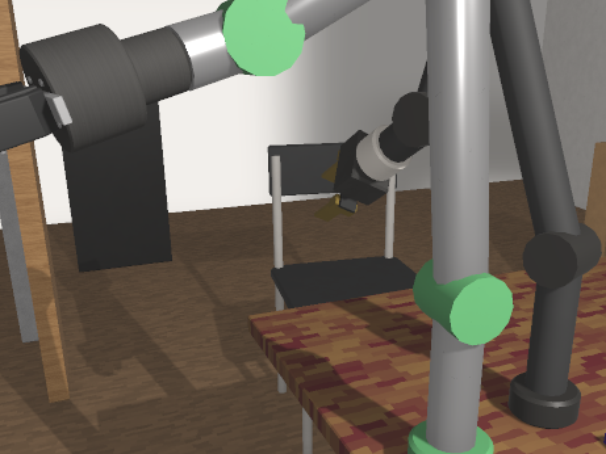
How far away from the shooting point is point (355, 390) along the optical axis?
29.57 inches

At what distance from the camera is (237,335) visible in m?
2.540

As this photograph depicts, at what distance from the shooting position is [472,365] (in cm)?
54.5

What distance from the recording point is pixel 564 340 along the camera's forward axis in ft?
2.117

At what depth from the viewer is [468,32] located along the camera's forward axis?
462 mm

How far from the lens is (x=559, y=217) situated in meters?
0.620

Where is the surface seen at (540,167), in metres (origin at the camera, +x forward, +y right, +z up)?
(0.621, 0.245, 0.061)

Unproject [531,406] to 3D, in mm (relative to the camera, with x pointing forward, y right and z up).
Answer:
(659, 256, -200)

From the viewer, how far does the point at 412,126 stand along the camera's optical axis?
0.668 meters

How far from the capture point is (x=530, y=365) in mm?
673

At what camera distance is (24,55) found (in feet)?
1.374
